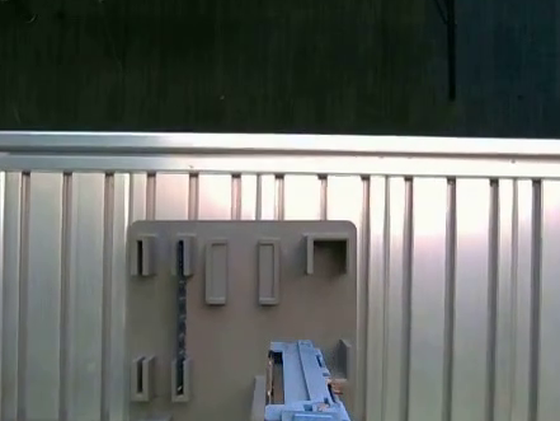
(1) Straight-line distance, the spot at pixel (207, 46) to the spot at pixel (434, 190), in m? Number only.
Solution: 1.00
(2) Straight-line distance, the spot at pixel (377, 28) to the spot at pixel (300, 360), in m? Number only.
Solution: 1.25
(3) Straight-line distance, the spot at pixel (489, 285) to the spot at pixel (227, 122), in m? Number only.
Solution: 0.96
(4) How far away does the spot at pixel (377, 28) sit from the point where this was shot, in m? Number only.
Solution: 1.33
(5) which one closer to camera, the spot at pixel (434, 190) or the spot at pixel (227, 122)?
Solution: spot at pixel (434, 190)
